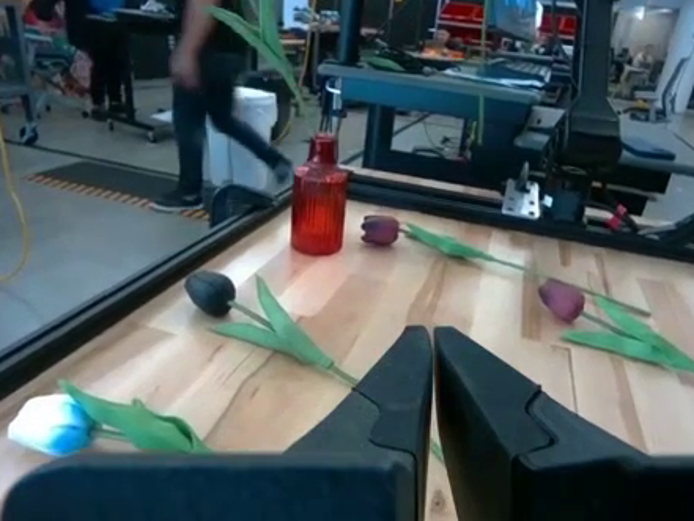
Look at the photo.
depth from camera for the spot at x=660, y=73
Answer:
approx. 468.9 centimeters
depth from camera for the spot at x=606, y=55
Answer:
approx. 61.6 centimeters
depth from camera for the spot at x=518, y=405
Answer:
approx. 6.8 centimeters
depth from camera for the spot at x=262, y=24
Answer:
approx. 47.7 centimeters
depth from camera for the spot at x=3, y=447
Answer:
approx. 29.9 centimeters
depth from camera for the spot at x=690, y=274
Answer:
approx. 59.5 centimeters
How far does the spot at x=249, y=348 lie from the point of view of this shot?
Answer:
approx. 40.1 centimeters
